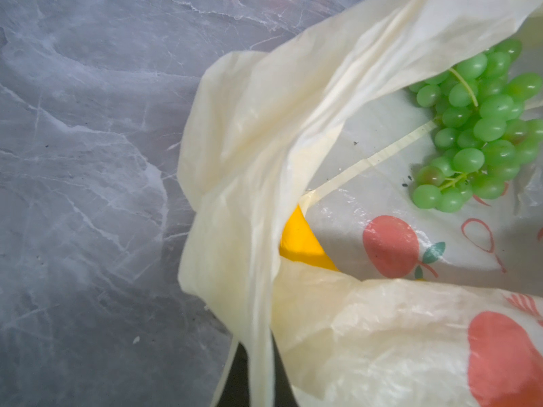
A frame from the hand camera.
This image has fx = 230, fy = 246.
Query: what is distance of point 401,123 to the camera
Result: 225 millimetres
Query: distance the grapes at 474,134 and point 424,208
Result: 65 millimetres
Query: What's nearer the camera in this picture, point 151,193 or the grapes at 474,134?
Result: Point 151,193
